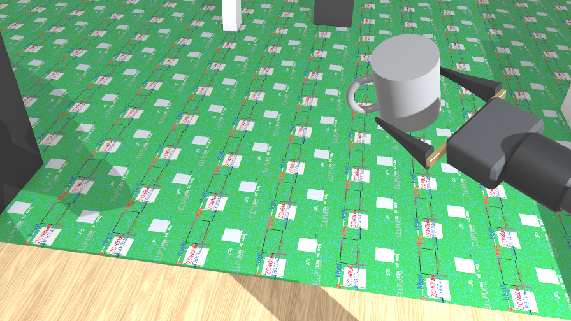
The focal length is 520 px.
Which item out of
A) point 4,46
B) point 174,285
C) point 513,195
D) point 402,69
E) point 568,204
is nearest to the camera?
point 568,204

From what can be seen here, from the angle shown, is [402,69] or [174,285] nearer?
[402,69]

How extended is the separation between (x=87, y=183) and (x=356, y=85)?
1338mm

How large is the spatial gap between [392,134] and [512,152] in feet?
0.42

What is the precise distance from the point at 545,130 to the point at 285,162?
1.05 metres

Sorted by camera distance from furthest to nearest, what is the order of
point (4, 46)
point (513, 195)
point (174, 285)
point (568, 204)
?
1. point (513, 195)
2. point (4, 46)
3. point (174, 285)
4. point (568, 204)

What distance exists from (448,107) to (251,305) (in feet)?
5.77

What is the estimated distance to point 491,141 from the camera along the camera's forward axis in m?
0.52

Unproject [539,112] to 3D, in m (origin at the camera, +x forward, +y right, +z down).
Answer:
(2.151, 1.053, -0.200)

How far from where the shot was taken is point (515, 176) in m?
0.51

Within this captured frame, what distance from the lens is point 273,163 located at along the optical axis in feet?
6.01

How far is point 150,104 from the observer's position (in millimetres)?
2116

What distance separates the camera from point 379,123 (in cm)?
59.8

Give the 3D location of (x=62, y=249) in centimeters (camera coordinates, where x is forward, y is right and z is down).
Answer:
(148.9, -63.9, 25.5)

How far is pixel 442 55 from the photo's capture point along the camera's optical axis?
2551 mm

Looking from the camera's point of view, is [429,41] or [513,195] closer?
[429,41]

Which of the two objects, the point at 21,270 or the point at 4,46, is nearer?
the point at 21,270

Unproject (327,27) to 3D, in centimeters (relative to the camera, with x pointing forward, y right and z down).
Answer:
(278.2, 22.7, -71.6)

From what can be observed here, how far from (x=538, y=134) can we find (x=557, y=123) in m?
1.79

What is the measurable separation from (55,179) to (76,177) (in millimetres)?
69

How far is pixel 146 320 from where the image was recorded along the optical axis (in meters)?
0.58

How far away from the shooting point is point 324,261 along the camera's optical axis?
147.9cm

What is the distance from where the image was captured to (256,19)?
283.8cm
